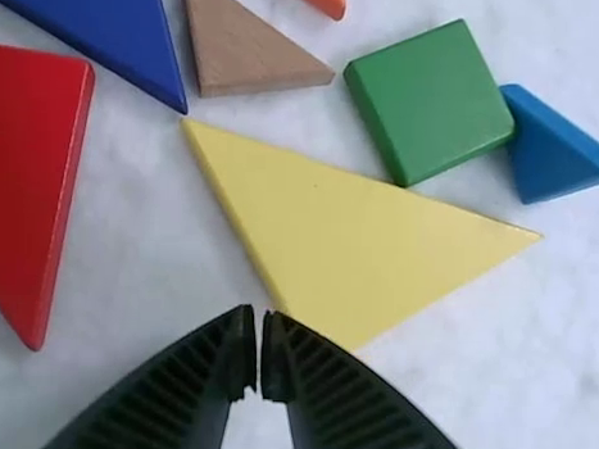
In this picture, how far from the camera is the spot at pixel (320,430)? Reply in plain English. Maybe 4 inches.
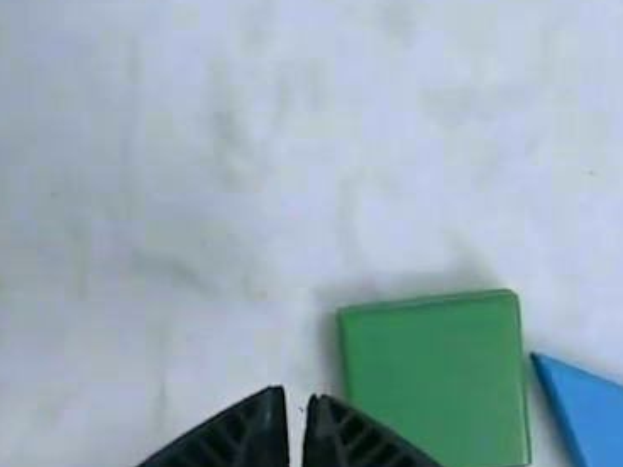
In this picture, how far from the camera is the spot at pixel (22,302)? Reply in plain English. Maybe 6 inches.
